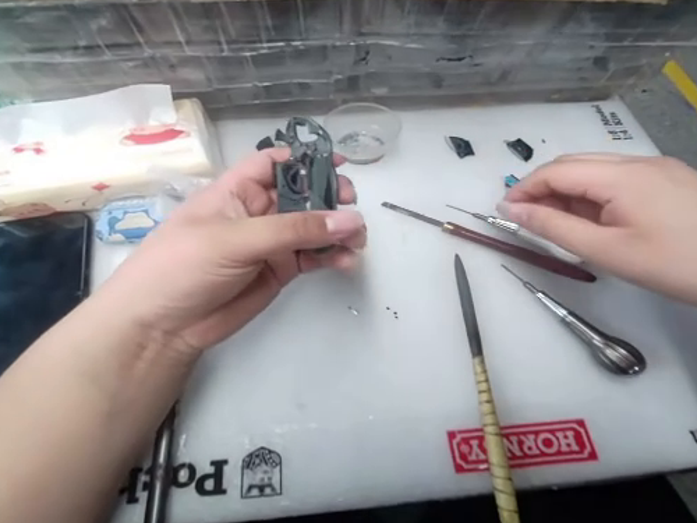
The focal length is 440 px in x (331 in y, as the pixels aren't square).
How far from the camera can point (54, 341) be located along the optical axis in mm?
222

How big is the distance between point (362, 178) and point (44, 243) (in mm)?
259

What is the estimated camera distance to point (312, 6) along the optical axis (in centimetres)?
23.1

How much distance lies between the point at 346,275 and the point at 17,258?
0.247 meters

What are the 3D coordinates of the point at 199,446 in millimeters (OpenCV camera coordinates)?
(-90, 144, 310)

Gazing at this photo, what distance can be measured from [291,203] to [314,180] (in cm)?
4.1

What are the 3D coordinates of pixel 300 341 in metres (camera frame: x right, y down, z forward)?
(-0.034, 0.071, 0.334)

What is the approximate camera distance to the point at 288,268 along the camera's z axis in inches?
10.97

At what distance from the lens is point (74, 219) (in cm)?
35.4

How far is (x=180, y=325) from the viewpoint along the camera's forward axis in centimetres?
23.1

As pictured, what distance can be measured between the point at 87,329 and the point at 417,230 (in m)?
0.234

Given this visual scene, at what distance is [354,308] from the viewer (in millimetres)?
341

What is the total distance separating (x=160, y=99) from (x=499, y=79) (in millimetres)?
299

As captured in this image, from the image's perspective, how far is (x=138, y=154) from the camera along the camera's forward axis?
0.312 m

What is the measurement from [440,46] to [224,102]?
19.7 cm

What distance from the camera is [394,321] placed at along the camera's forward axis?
33.6 cm

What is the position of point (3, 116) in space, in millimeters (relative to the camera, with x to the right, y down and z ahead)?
(-240, -131, 285)

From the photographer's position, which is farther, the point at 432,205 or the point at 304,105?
the point at 304,105

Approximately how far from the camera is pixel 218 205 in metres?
0.231
